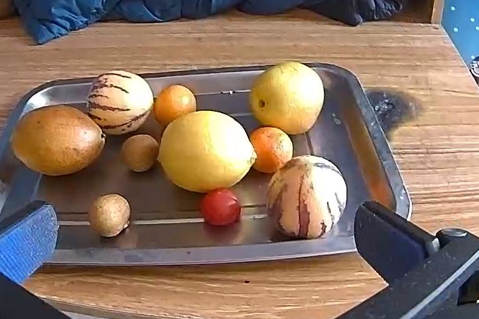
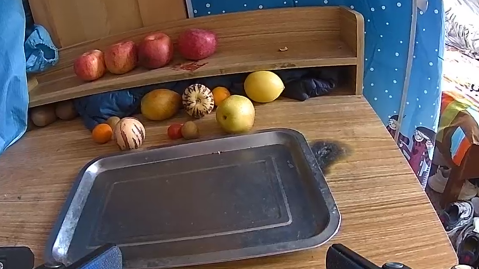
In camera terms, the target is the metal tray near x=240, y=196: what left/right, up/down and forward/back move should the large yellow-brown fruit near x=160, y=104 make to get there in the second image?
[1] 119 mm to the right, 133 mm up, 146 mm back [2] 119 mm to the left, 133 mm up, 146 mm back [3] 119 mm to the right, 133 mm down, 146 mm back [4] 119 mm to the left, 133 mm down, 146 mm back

3

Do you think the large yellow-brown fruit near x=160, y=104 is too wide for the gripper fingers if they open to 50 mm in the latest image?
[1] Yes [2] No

1

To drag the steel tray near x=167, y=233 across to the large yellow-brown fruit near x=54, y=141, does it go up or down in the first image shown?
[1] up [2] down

1

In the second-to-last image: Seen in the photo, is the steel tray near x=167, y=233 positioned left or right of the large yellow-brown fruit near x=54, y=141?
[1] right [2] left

1

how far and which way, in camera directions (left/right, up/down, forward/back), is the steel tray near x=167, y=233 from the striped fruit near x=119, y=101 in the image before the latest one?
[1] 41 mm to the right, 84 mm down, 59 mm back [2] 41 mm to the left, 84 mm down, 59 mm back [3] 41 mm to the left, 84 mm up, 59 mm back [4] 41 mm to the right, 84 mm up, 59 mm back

1

